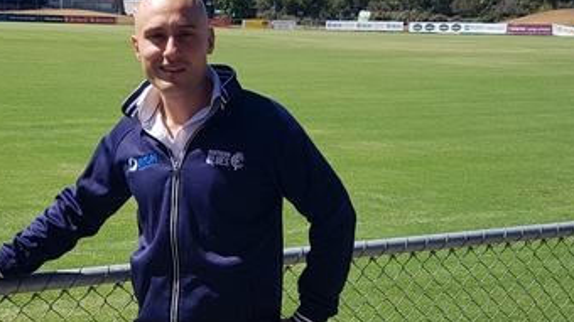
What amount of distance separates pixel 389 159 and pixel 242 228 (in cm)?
1064

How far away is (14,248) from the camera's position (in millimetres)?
2781

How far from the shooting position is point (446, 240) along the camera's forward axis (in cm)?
337

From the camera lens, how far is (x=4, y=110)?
17057 millimetres

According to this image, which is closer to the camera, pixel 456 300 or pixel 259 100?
pixel 259 100

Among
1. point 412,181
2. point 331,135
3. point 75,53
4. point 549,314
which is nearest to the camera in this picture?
point 549,314

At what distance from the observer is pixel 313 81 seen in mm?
25200

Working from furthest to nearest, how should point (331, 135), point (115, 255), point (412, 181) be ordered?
point (331, 135)
point (412, 181)
point (115, 255)

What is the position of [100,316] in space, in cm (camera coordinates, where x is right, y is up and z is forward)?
(-123, -103, 604)

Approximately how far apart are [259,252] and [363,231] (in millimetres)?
6408

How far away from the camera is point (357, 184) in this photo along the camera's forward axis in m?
11.1

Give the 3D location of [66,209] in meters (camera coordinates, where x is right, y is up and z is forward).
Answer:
(-0.67, -0.15, 2.81)

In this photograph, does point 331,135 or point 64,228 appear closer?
point 64,228

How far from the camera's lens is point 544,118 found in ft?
60.1

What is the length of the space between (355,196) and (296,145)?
8051 mm

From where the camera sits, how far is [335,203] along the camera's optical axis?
8.23 ft

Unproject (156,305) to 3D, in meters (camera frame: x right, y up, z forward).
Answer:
(-0.36, -0.40, 2.54)

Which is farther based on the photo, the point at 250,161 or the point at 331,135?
the point at 331,135

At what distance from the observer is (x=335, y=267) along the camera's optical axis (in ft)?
8.35

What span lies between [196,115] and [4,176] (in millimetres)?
9064

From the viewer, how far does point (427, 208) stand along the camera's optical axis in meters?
9.94

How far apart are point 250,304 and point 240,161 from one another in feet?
1.30

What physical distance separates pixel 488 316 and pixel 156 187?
414cm
